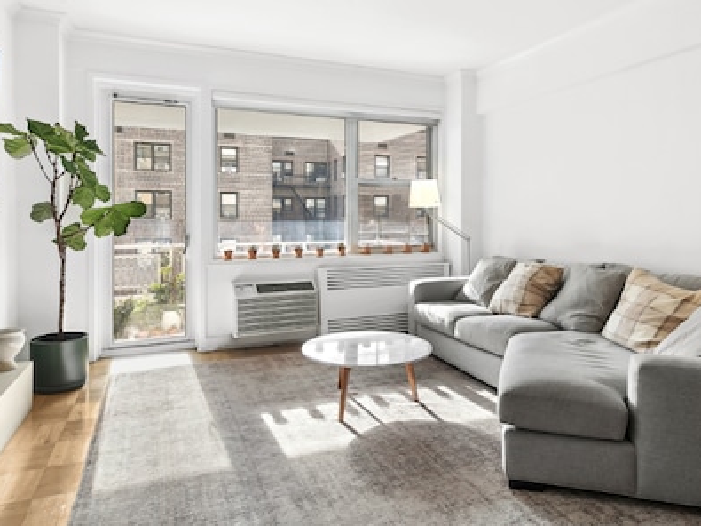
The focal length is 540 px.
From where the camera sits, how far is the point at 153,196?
469 cm

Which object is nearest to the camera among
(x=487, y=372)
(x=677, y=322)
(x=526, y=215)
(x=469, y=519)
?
(x=469, y=519)

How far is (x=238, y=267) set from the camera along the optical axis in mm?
4814

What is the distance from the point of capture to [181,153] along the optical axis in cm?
475

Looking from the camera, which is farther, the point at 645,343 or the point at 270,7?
the point at 270,7

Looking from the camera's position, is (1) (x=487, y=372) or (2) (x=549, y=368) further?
(1) (x=487, y=372)

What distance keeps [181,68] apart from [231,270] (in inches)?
69.6

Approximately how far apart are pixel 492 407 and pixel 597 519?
1.21m

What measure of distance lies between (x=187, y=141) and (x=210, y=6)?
1403mm

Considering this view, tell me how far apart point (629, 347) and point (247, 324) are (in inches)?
117

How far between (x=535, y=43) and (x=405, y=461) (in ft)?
11.3

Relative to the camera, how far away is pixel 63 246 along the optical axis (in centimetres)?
370

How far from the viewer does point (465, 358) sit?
12.6ft

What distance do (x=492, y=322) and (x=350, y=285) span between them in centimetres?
172

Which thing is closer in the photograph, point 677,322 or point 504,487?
point 504,487

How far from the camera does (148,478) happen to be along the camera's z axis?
251 centimetres

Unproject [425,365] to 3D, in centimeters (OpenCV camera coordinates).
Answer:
(59, 78, 418)

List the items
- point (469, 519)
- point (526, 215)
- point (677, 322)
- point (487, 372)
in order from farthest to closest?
point (526, 215)
point (487, 372)
point (677, 322)
point (469, 519)

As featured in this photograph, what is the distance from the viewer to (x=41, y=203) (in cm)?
370

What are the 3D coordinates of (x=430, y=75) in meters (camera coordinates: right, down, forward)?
(0.82, -1.91, 5.29)

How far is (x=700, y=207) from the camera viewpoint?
3.18 metres

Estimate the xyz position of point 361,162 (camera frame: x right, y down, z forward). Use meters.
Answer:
(0.12, -1.02, 5.35)

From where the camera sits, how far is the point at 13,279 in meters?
3.92
